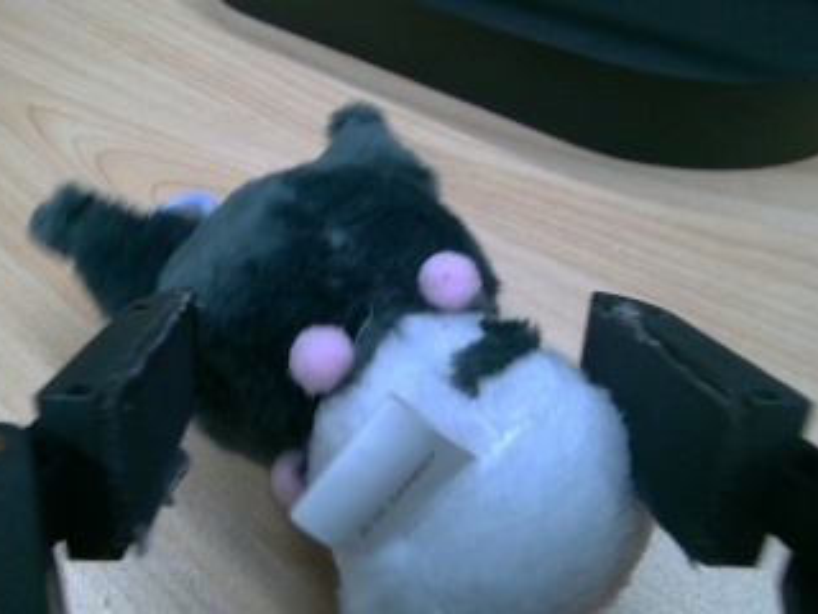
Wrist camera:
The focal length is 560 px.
- vertically in the picture, does the plush toy go down or up to reach the small white tag?
- down
- Is the small white tag less than 2.2 centimetres wide? Yes or no?
- yes
